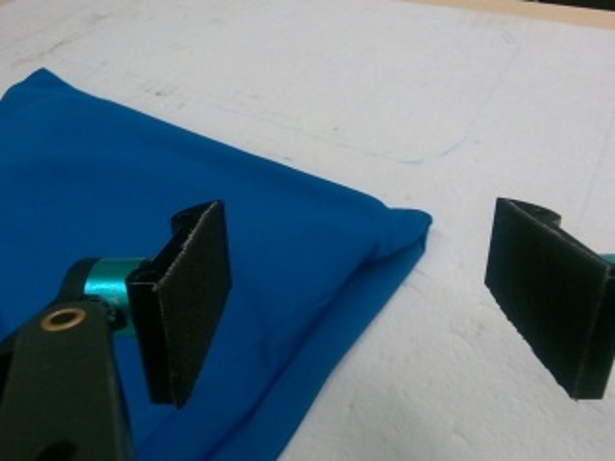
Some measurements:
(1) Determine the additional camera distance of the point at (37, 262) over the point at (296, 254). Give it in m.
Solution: 0.032 m
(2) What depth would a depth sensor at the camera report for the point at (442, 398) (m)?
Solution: 0.154 m
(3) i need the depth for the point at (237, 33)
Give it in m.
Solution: 0.383 m
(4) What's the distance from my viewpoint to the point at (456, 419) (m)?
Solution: 0.149 m
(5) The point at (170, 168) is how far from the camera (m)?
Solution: 0.260 m
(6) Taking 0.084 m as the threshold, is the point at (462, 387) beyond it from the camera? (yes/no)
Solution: yes
